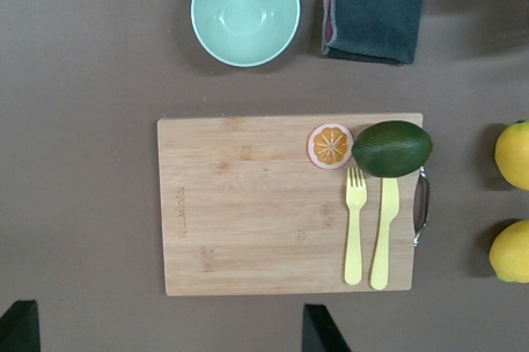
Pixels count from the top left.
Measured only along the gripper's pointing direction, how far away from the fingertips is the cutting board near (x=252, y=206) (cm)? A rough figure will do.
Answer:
41
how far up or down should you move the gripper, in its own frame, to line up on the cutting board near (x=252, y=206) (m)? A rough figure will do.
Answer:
down 0.06
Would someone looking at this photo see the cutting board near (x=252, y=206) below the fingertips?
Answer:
no
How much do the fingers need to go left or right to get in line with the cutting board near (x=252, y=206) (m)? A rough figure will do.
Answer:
right 0.08
